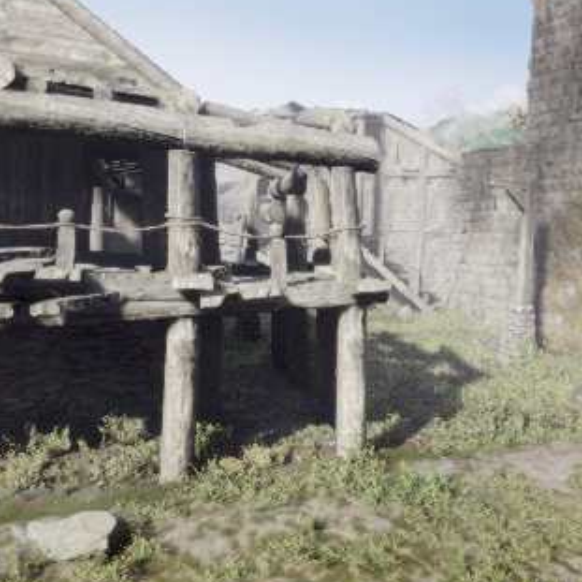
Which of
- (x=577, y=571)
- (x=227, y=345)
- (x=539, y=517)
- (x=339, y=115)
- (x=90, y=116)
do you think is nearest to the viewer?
(x=577, y=571)

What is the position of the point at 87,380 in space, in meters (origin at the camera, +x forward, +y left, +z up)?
(10.50, 3.13, -1.39)

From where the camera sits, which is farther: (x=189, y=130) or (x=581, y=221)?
(x=581, y=221)

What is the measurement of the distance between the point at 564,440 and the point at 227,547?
5520 millimetres

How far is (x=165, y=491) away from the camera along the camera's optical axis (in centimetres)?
813

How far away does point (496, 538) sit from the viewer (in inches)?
245

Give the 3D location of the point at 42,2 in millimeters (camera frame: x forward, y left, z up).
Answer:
(10504, 3991, 4786)

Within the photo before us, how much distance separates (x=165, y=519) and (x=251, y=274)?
18.4 ft

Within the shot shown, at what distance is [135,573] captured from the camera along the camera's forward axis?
614cm

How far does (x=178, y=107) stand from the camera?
29.3ft

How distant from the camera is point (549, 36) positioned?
17180 millimetres

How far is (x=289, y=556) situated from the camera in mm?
6236

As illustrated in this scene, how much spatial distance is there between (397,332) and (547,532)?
1604 cm

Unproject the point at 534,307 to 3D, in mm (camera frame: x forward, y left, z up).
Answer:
(17898, -7682, -536)

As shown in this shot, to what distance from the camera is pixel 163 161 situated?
10805 mm

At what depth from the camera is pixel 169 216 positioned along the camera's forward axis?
8.67m

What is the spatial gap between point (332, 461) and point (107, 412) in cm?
425

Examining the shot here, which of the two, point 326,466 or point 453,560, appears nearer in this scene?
point 453,560

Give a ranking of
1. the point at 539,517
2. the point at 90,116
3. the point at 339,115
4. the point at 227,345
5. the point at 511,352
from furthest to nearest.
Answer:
the point at 227,345 > the point at 511,352 > the point at 339,115 > the point at 90,116 > the point at 539,517

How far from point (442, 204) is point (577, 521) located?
24.0 meters

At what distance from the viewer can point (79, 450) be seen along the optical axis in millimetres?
10194

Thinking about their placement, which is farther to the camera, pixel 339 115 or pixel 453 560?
pixel 339 115

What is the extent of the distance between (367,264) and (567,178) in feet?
50.8
